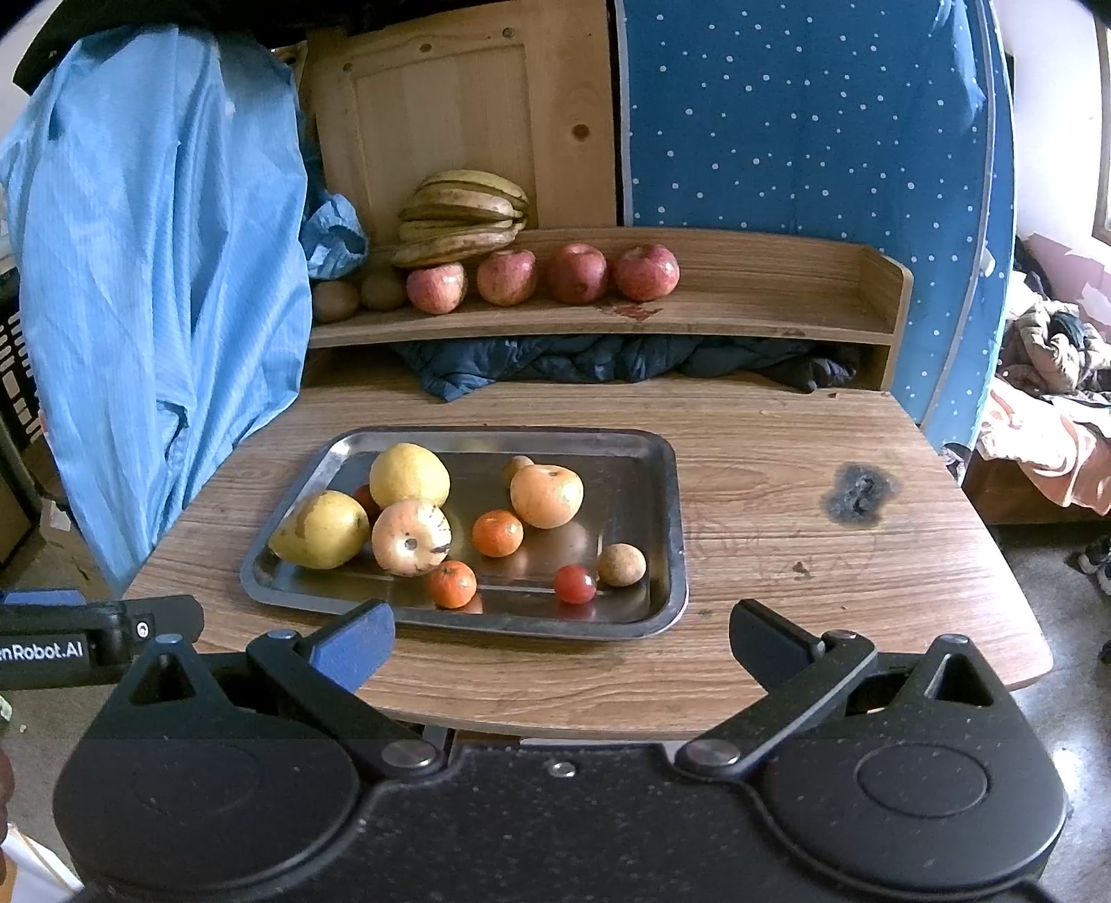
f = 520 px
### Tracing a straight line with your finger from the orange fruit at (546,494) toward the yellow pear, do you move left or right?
Left.

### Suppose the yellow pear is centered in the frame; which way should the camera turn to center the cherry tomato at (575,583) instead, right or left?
Right.

